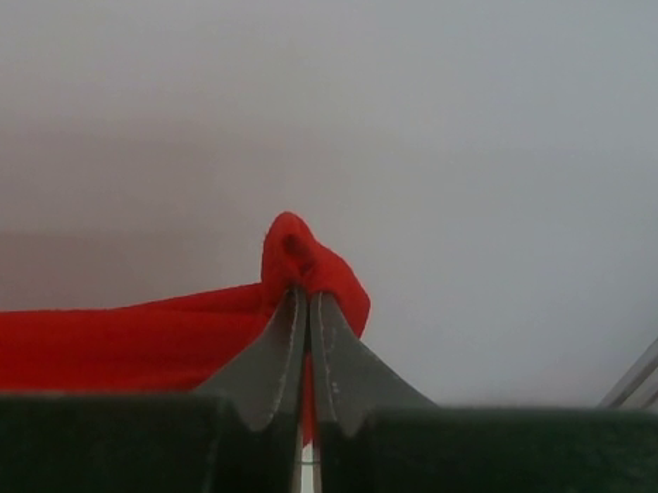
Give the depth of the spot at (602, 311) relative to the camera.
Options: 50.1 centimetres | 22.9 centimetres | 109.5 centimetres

50.1 centimetres

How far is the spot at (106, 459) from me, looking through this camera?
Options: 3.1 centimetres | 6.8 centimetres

3.1 centimetres

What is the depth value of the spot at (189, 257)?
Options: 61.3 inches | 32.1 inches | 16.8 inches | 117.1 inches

16.8 inches

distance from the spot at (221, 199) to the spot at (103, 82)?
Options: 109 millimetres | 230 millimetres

109 millimetres

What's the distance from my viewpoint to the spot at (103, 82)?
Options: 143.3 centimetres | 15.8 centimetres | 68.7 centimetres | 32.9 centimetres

32.9 centimetres

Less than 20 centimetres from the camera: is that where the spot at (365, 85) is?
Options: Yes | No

No

